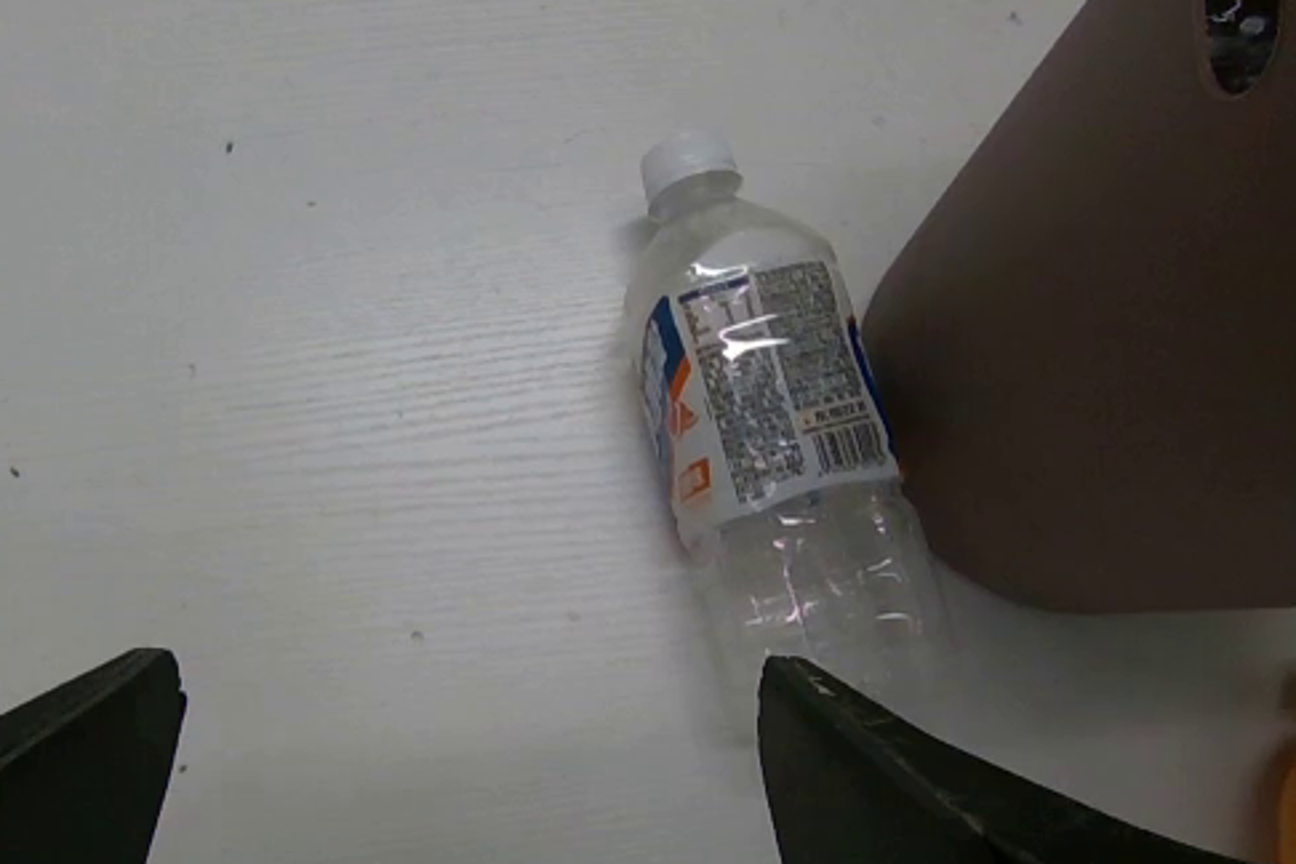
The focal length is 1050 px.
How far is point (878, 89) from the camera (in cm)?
39.0
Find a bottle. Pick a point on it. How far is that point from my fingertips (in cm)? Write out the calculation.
Where the fingertips would meet: at (462, 680), depth ≈ 14.9 cm
Bottle: at (796, 524), depth ≈ 31.0 cm
Ahead = object depth − fingertip depth = 31.0 − 14.9 = 16.1 cm
Right of the fingertips ≈ 9.3 cm
Down from the fingertips ≈ -2.8 cm
Straight-line distance = √(ahead² + right² + down²) = √(16.1² + 9.3² + (-2.8)²) = 18.8 cm
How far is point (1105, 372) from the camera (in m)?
0.22
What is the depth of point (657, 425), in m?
0.34
